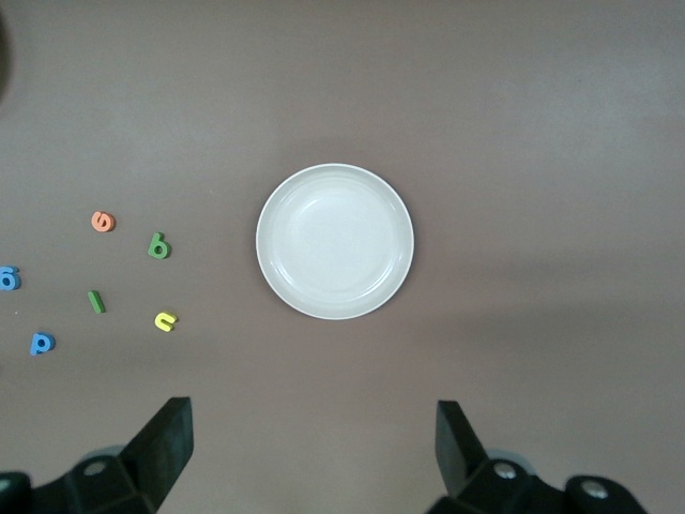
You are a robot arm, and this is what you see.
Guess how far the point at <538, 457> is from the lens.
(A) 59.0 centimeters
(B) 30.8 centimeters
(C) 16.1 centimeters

(A)

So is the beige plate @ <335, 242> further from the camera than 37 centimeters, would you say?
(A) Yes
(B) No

(A)

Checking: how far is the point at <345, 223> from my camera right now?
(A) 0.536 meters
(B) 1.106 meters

(A)

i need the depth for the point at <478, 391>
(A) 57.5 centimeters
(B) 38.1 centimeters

(A)

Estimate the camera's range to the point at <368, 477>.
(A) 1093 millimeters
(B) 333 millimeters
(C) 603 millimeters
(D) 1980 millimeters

(C)

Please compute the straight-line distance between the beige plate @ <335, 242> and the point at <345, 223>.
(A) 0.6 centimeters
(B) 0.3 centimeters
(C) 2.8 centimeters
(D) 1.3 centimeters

(C)

